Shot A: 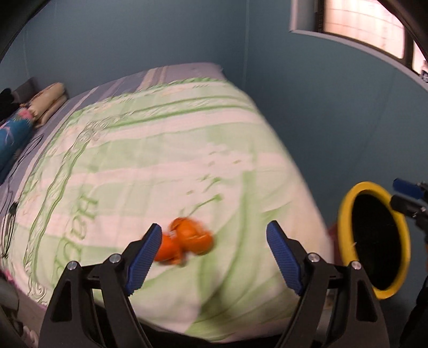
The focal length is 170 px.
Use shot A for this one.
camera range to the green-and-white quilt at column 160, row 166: 35 centimeters
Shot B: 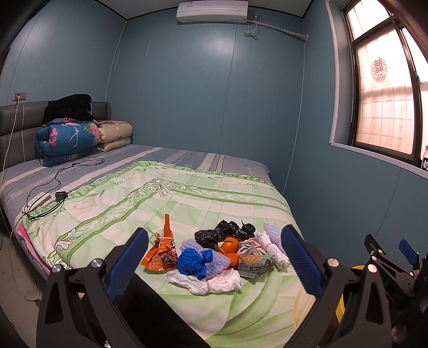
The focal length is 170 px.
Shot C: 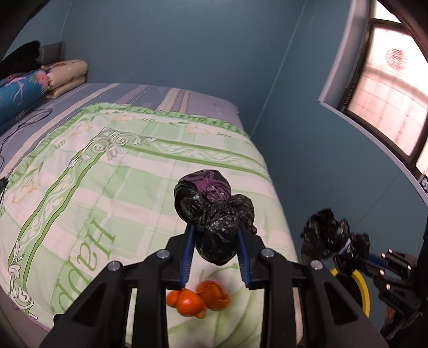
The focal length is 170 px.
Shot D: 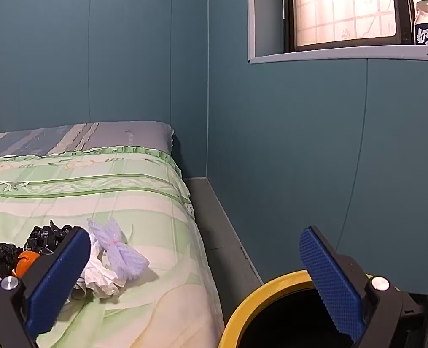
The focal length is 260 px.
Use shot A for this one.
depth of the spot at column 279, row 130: 104 centimeters
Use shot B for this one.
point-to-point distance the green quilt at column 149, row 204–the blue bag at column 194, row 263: 38 centimeters
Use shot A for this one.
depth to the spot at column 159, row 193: 30 centimeters
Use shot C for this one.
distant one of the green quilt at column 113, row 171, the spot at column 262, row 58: the spot at column 262, row 58
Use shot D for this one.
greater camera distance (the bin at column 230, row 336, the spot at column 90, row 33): the spot at column 90, row 33
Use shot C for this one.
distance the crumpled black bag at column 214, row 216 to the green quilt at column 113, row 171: 43 centimeters
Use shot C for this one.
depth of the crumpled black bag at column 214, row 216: 10 centimeters
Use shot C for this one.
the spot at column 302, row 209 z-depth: 84 centimeters
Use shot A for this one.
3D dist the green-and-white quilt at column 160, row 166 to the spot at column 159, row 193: 8 centimeters
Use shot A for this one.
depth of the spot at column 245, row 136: 38 centimeters
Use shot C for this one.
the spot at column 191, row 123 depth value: 72 centimeters
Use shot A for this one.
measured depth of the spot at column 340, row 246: 20 centimeters
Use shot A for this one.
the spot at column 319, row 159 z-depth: 67 centimeters
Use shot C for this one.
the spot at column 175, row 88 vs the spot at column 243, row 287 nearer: the spot at column 243, row 287
